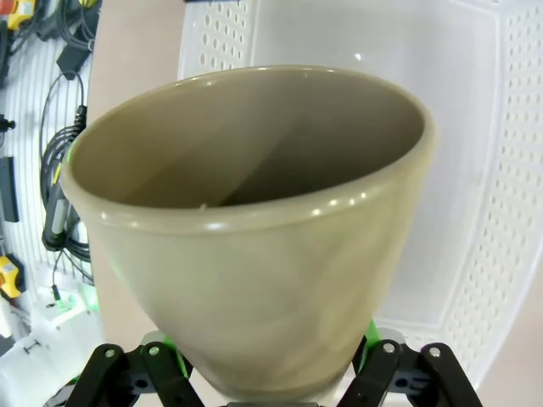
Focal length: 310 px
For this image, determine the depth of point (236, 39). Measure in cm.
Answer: Roughly 18.1 cm.
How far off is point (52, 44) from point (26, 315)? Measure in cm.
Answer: That's roughly 69.0 cm.
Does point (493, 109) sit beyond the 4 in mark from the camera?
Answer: Yes.
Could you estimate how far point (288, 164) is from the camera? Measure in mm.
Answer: Depth: 114 mm.
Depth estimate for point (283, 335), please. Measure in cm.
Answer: It's about 6.5 cm away.
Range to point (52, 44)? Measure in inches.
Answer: Its depth is about 16.1 in.
